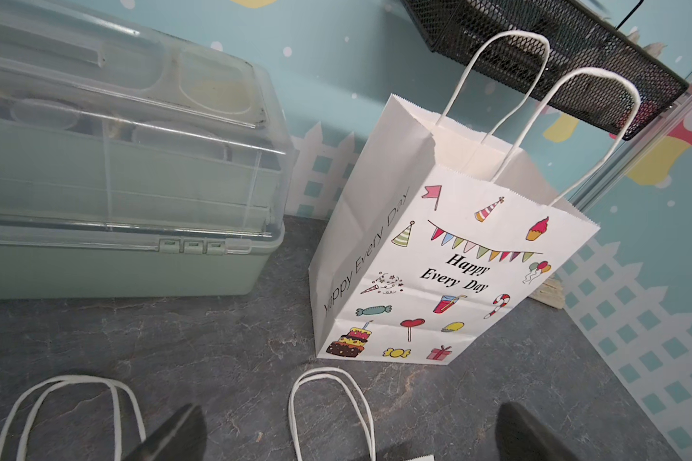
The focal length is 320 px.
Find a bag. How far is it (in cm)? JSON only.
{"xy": [451, 231], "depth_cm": 29.6}
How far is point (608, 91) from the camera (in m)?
0.391
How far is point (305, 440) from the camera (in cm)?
33.5
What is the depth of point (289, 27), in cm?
41.2
